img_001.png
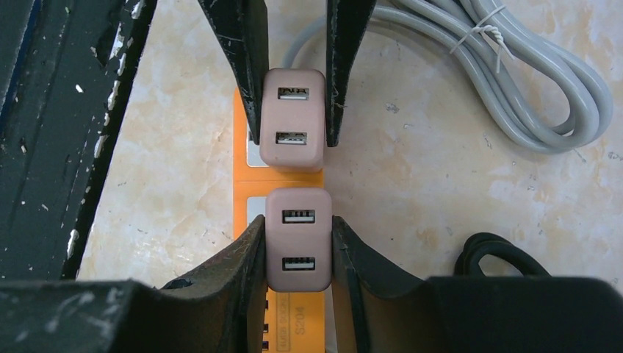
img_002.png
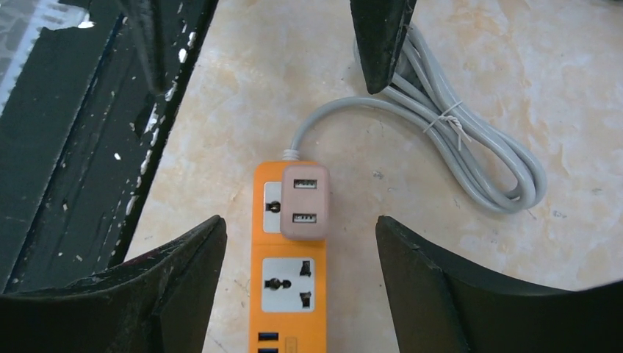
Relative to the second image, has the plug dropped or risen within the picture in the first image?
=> Risen
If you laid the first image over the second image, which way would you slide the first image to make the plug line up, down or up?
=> Down
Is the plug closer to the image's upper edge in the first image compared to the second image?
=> Yes
